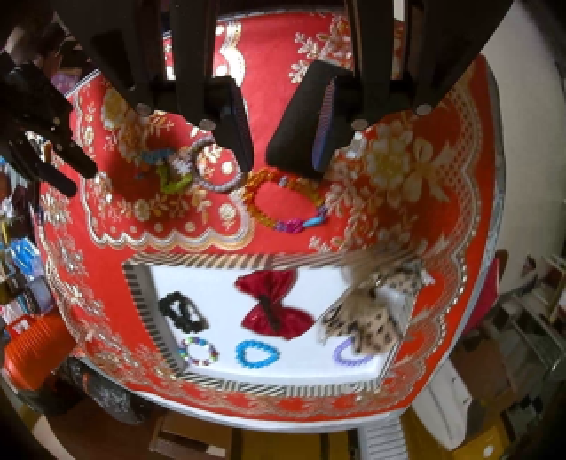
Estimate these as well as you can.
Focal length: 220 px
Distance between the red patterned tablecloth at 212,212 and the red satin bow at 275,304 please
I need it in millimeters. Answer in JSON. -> {"estimate_mm": 120}
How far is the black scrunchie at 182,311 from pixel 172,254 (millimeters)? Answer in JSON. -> {"estimate_mm": 75}
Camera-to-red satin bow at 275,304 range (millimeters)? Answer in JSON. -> {"estimate_mm": 227}
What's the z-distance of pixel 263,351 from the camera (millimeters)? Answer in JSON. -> {"estimate_mm": 264}
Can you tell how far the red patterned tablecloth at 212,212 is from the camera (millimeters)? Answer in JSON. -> {"estimate_mm": 215}
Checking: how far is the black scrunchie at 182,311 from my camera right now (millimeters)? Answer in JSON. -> {"estimate_mm": 237}
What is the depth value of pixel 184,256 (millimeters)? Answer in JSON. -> {"estimate_mm": 221}
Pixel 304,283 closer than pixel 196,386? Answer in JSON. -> {"estimate": true}
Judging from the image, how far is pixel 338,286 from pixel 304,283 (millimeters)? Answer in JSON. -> {"estimate_mm": 38}
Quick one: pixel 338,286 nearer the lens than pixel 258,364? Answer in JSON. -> {"estimate": true}
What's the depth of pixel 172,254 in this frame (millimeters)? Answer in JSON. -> {"estimate_mm": 227}
